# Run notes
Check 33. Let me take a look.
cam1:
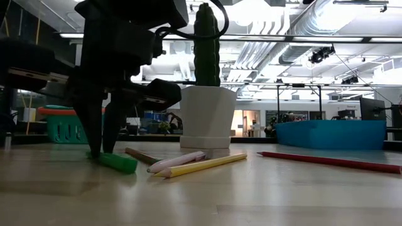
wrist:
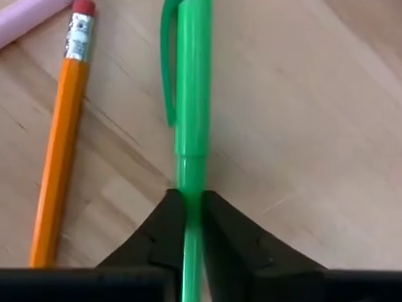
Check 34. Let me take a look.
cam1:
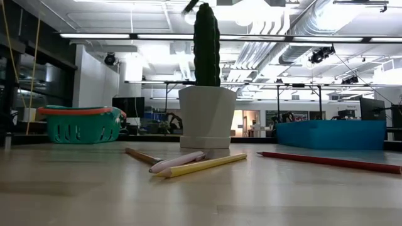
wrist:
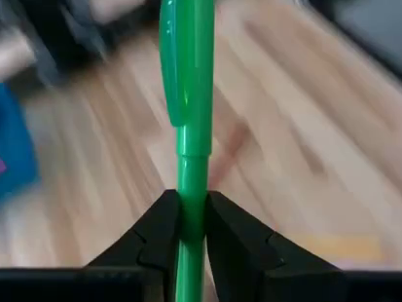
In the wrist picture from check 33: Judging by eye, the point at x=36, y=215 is 4 in from the camera.
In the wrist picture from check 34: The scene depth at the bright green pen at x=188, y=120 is 4 in.
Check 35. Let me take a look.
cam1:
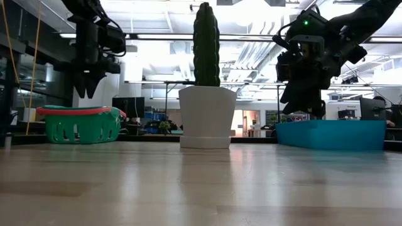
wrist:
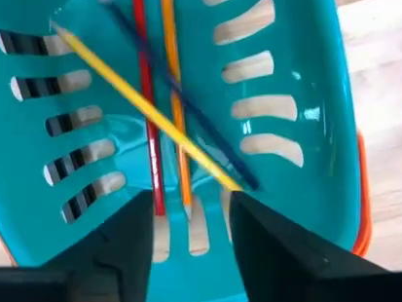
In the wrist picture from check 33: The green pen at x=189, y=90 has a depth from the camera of 4 in.
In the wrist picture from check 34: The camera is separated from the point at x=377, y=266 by 13 in.
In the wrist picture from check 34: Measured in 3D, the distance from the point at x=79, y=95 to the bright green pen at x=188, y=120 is 19 in.
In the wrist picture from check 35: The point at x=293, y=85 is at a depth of 7 in.
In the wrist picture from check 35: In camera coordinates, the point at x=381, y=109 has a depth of 9 in.
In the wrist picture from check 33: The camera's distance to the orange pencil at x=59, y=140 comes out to 4 in.
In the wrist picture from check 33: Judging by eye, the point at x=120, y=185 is 5 in from the camera.
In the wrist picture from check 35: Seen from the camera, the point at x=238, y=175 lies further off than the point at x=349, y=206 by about 4 in.
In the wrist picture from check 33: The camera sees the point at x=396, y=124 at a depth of 5 in.
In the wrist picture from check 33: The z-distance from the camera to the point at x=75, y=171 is 4 in.
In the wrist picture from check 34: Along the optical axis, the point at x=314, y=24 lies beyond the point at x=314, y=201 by 5 in.
